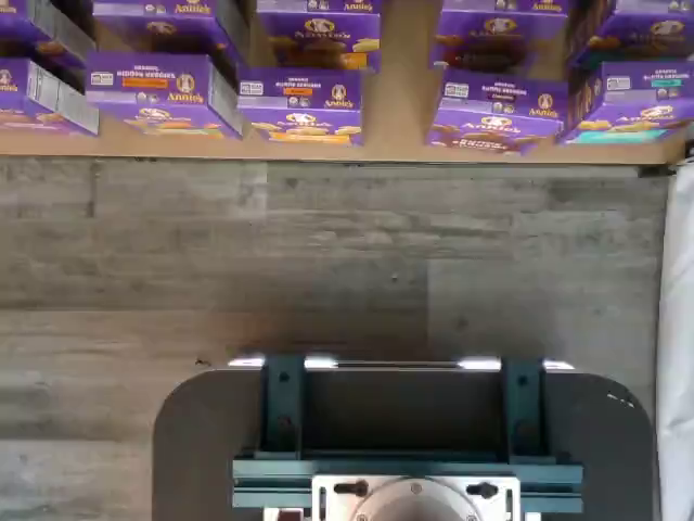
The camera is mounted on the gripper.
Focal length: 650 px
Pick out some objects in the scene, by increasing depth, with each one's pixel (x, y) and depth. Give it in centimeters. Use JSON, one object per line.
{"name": "purple snack box", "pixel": [499, 114], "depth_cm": 72.6}
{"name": "purple snack box", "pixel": [621, 102], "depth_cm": 72.7}
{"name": "purple snack box", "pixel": [283, 104], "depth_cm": 72.8}
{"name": "purple snack box", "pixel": [153, 93], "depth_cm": 73.1}
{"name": "purple snack box", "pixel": [185, 26], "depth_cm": 75.3}
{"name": "purple snack box", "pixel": [31, 98], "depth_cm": 75.4}
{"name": "purple snack box", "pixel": [608, 29], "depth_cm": 77.5}
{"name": "purple snack box", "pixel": [321, 34], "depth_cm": 78.2}
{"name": "purple snack box", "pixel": [478, 35], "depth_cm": 79.2}

